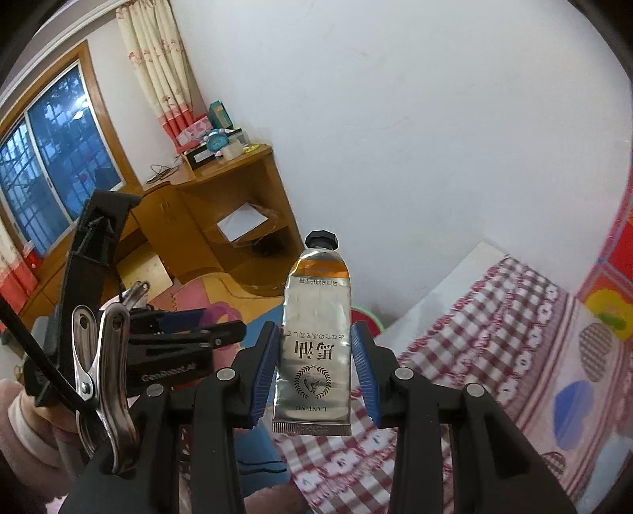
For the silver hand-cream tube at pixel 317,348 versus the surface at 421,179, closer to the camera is the silver hand-cream tube at pixel 317,348.
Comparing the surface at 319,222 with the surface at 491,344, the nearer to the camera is the surface at 491,344.
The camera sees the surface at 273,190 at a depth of 101.2 centimeters.
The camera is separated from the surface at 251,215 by 121.7 centimeters.
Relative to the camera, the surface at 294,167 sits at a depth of 79.2 centimeters.
